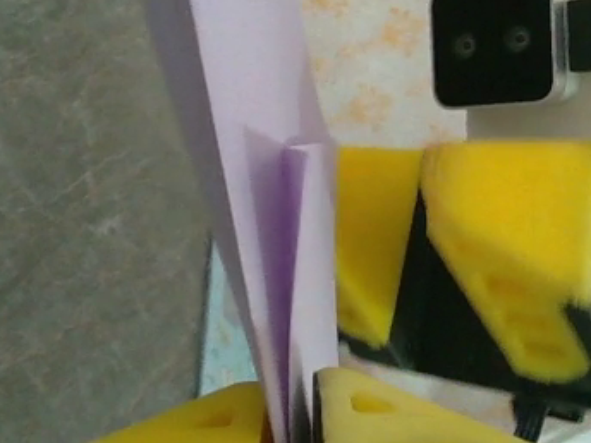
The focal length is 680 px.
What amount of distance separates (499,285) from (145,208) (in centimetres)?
33.0

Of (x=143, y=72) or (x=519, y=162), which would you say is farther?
(x=143, y=72)

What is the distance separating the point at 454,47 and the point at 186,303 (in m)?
0.29

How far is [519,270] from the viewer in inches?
5.09

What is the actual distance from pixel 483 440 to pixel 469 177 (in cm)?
6.7

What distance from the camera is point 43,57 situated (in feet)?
1.24

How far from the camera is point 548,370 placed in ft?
0.51

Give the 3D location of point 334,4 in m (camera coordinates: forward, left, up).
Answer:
(0.764, -0.045, 0.252)

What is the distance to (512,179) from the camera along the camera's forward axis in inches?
5.15

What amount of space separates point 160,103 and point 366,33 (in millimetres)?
336

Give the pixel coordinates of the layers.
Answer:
[225, 0]

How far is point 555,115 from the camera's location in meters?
0.21

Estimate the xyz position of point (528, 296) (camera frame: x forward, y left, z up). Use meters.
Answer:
(0.135, -0.046, -0.014)

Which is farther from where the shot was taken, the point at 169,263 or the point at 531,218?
the point at 169,263

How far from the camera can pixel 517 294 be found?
0.448 ft

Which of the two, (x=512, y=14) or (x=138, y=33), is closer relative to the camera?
(x=512, y=14)

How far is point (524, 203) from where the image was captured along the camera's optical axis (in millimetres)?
130

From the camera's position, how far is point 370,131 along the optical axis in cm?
75.3
